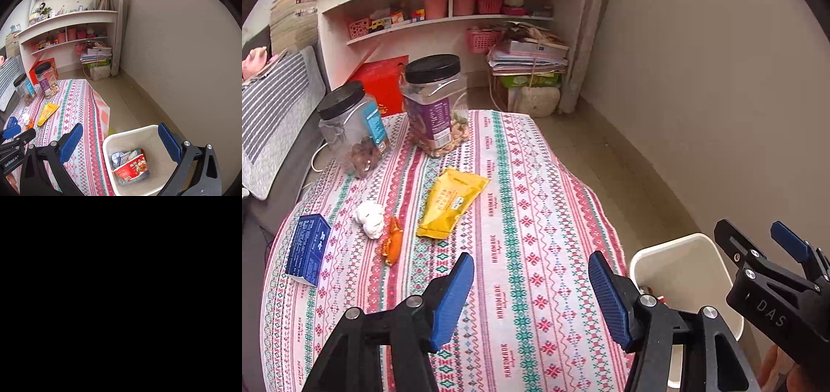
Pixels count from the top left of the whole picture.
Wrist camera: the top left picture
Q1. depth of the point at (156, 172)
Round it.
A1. 30 cm

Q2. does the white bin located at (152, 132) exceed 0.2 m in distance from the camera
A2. yes

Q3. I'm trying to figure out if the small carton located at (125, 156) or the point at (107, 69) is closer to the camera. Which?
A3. the small carton located at (125, 156)

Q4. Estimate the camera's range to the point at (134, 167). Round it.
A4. 31 cm

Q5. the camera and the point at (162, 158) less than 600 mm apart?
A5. yes

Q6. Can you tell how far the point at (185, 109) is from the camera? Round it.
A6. 45 cm

